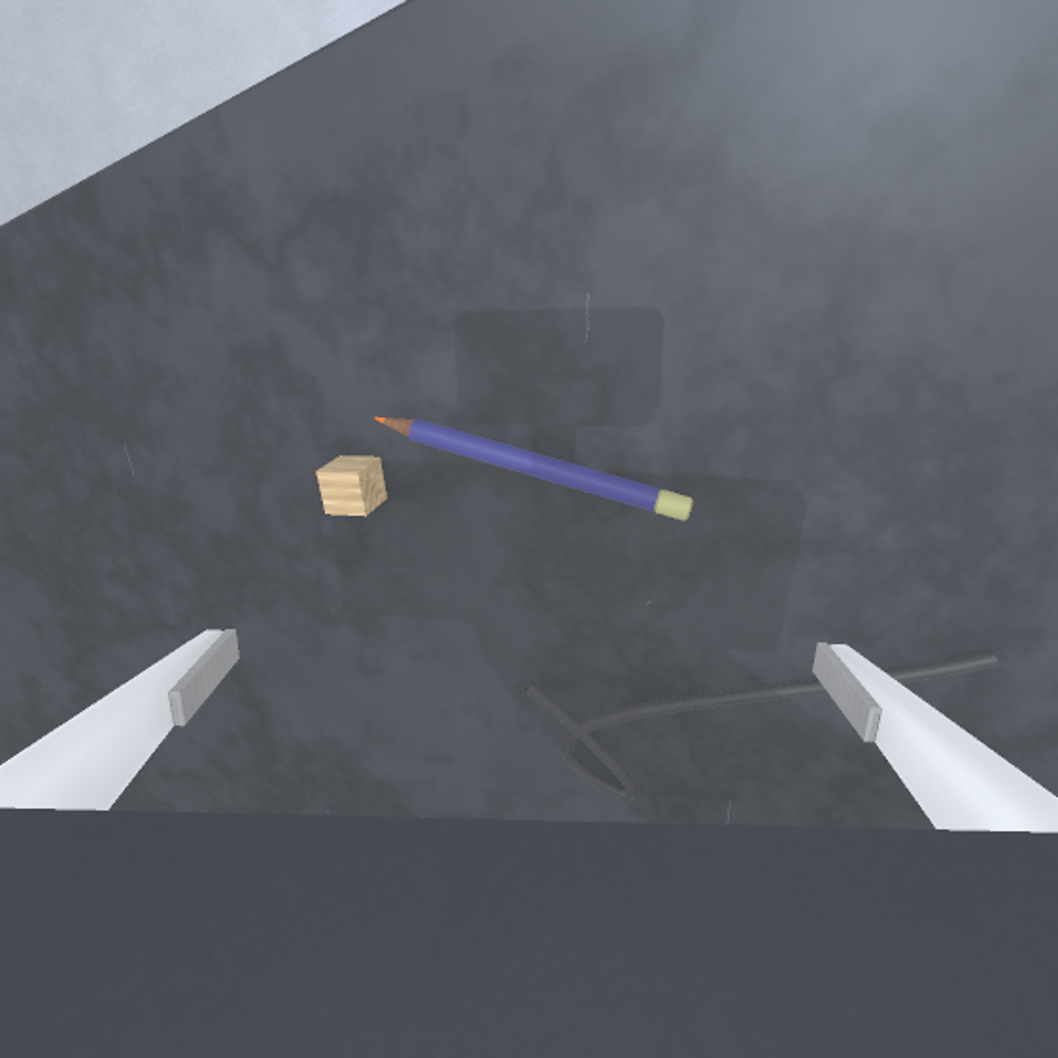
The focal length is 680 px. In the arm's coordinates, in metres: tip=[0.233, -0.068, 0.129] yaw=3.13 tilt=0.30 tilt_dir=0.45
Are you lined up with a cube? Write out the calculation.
Cube: pixel (352, 486)
Going straight down, the gripper lands at: (644, 404)
Error right in the picture ≈ -0.124 m
Error up in the picture ≈ -0.044 m
Picture right, in the arm's axes = (cos(yaw), sin(yaw)) = (cos(3.13), sin(3.13)) = (-1.000, 0.012)
Picture up, in the arm's axes = (-sin(yaw), cos(yaw)) = (-0.012, -1.000)
Move = error right · picture right + error up · picture up = -0.124 · (-1.000, 0.012) + (-0.044) · (-0.012, -1.000) = (0.125, 0.043) m
Target = tip + move = (0.233, -0.068) + (0.125, 0.043) = (0.358, -0.025) m
Distance to move = √(0.125² + 0.043²) = 0.132 m
Lined up (within 0.02 m)? 0.132 ≥ 0.02, so no
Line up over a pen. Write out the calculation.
Pen: pixel (543, 467)
Going straight down, the gripper lands at: (644, 404)
Error right in the picture ≈ -0.039 m
Error up in the picture ≈ -0.028 m
Picture right, in the arm's axes = (cos(yaw), sin(yaw)) = (cos(3.13), sin(3.13)) = (-1.000, 0.012)
Picture up, in the arm's axes = (-sin(yaw), cos(yaw)) = (-0.012, -1.000)
Move = error right · picture right + error up · picture up = -0.039 · (-1.000, 0.012) + (-0.028) · (-0.012, -1.000) = (0.039, 0.028) m
Target = tip + move = (0.233, -0.068) + (0.039, 0.028) = (0.272, -0.040) m
Distance to move = √(0.039² + 0.028²) = 0.048 m
Lined up already (within 0.02 m)? 0.048 ≥ 0.02, so no
